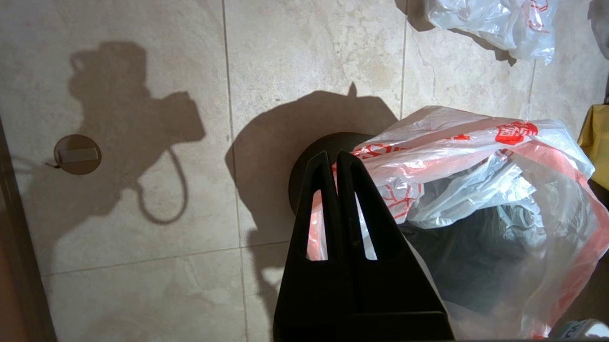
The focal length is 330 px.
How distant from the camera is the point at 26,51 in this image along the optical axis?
16.78 inches

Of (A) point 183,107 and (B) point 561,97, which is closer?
(A) point 183,107

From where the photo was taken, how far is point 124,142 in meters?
0.48

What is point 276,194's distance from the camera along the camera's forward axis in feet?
1.85

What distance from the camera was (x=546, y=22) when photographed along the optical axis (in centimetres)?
53.3

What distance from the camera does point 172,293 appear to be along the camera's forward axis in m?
0.55

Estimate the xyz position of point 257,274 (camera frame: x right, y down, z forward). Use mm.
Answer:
(-86, 187, 585)

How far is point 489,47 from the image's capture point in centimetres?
61.4

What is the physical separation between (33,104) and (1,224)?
0.17 metres

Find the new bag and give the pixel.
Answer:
(484, 157)

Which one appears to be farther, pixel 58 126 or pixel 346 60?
pixel 346 60

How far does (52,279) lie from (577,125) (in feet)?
3.44

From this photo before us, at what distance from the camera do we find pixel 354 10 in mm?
531

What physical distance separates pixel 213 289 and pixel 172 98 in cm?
33.1

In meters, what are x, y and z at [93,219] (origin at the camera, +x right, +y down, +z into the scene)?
(-0.324, 0.075, 0.495)

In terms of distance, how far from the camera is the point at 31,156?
45.5cm

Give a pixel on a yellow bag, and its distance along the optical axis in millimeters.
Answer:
(602, 142), 682 millimeters

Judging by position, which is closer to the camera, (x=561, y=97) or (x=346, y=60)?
(x=346, y=60)

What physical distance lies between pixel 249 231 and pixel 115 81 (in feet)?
1.01
